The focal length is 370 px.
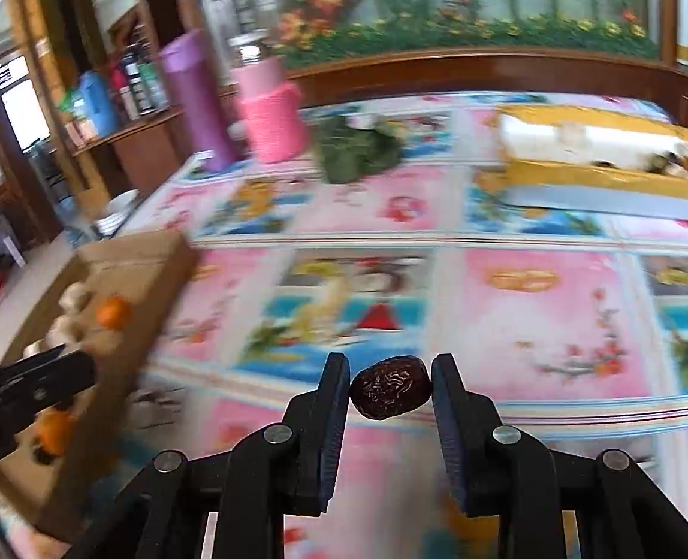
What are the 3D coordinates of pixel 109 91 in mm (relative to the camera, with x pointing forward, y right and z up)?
(1431, -1239, 932)

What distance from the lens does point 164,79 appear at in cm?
134.6

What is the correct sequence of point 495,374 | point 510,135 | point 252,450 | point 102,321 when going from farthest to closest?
point 510,135 → point 102,321 → point 495,374 → point 252,450

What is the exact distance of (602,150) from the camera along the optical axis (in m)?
0.339

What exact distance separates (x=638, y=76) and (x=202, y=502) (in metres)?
1.454

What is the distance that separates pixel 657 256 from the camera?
0.215 metres

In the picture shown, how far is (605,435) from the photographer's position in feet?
0.475

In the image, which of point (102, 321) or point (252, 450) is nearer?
point (252, 450)

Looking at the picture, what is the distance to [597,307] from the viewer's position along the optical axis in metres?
0.203

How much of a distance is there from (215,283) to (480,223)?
0.788 feet

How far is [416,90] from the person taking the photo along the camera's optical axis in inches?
44.86

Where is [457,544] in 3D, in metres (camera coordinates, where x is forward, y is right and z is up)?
(0.132, 0.048, -0.124)

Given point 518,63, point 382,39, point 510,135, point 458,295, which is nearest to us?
point 458,295

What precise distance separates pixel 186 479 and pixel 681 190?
1.235 ft

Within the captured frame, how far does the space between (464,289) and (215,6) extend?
5.186 ft

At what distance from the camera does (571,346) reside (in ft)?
0.626

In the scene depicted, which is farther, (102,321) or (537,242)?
(102,321)

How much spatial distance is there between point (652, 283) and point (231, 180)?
20.03 inches

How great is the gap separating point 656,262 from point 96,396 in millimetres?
431

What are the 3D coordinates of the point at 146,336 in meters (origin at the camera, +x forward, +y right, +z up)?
(0.273, -0.166, -0.048)

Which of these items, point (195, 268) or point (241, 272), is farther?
point (195, 268)

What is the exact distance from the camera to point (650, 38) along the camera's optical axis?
730 mm

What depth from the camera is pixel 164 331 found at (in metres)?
0.291
